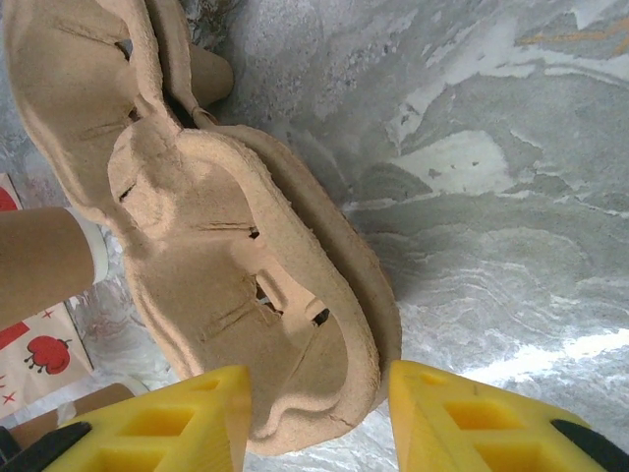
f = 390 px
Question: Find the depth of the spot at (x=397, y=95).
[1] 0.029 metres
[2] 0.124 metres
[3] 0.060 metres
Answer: [2]

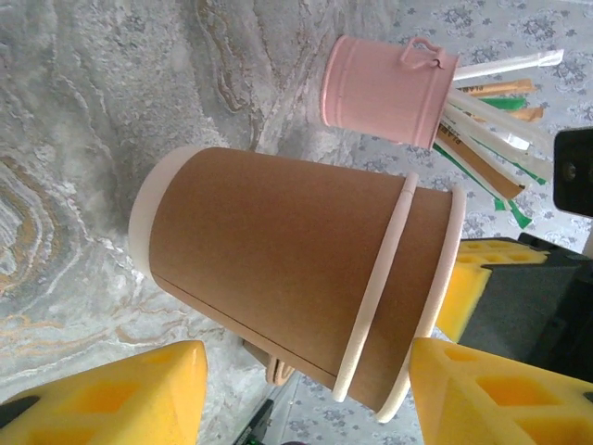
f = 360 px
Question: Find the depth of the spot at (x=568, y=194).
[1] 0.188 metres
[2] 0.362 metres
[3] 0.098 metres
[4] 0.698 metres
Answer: [1]

